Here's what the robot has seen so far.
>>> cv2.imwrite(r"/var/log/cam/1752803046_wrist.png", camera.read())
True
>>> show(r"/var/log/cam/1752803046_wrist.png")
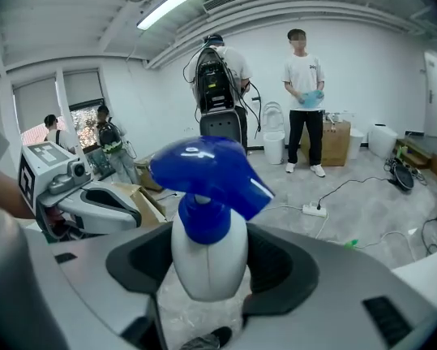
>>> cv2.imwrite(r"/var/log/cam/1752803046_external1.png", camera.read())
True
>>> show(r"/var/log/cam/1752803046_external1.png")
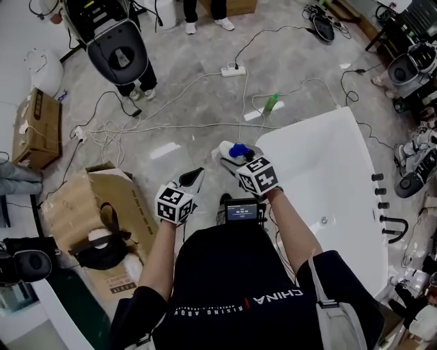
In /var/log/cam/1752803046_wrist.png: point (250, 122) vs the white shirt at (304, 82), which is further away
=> point (250, 122)
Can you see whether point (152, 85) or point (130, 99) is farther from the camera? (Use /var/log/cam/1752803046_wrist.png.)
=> point (152, 85)
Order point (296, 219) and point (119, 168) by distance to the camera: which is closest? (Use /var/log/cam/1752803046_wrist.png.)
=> point (296, 219)
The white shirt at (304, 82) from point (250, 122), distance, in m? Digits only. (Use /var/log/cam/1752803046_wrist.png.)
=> 1.39
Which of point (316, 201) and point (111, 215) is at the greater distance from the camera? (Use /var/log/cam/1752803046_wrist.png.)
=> point (316, 201)
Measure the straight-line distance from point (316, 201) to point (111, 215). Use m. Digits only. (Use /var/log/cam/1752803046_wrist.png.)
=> 1.51
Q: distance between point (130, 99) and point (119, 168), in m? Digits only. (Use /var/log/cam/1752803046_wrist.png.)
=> 1.47
